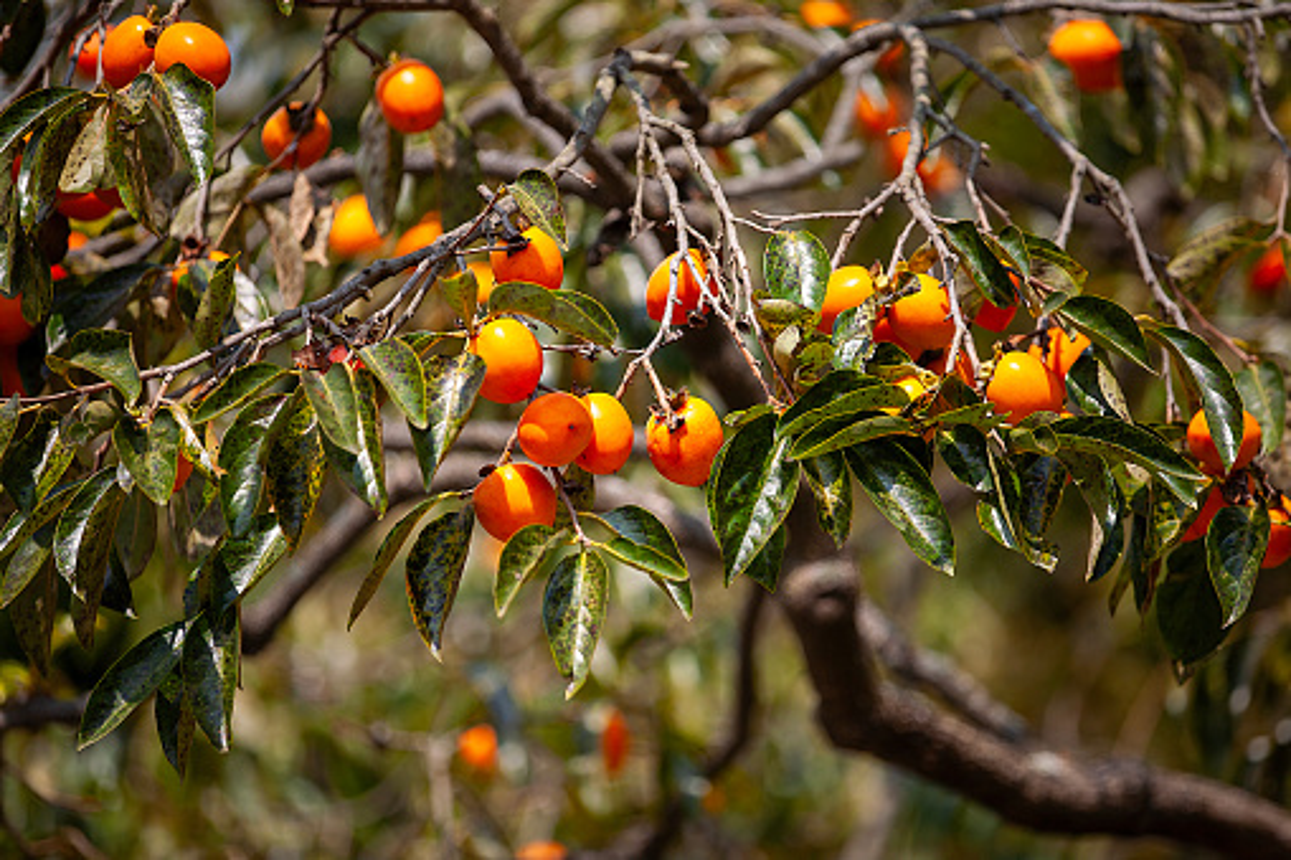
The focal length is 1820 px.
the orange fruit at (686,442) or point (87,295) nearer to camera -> The orange fruit at (686,442)
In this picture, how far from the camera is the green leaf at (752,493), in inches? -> 42.3 in
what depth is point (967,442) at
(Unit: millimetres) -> 1067 mm
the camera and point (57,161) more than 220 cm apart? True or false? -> False
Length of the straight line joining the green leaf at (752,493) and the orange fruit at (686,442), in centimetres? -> 6.3 cm
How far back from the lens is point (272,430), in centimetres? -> 105.5 cm
